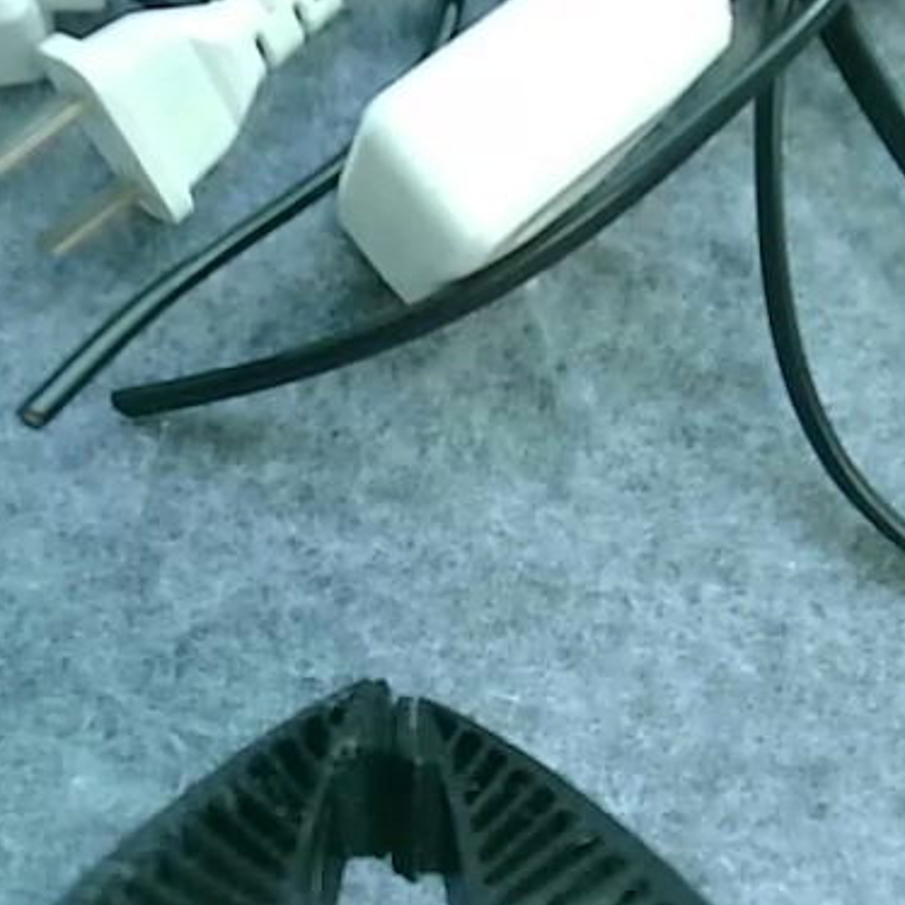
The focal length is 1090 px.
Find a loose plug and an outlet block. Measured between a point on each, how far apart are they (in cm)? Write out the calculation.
Loose plug: pixel (173, 88), depth ≈ 14.2 cm
Outlet block: pixel (535, 100), depth ≈ 12.5 cm
Offset across the image ≈ 4.7 cm
Depth offset = 14.2 − 12.5 = 1.7 cm
Total distance = √(offset across the image² + depth offset²) = √(4.7² + 1.7²) = 5.0 cm
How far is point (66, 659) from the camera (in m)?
0.14
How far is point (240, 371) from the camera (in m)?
0.14
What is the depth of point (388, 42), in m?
0.16
